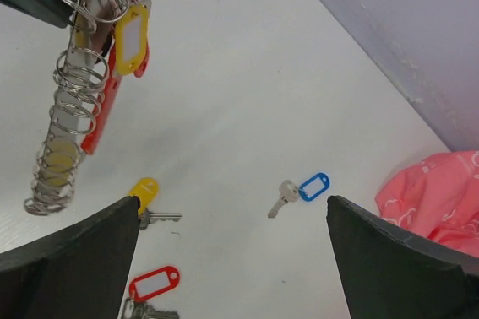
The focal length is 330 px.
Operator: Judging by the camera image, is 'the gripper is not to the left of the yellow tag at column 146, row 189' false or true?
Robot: true
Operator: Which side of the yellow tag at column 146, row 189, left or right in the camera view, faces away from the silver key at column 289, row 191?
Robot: left
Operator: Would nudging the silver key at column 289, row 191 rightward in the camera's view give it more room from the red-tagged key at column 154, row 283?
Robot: yes
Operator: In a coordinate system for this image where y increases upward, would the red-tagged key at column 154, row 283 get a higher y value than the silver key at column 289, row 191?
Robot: no
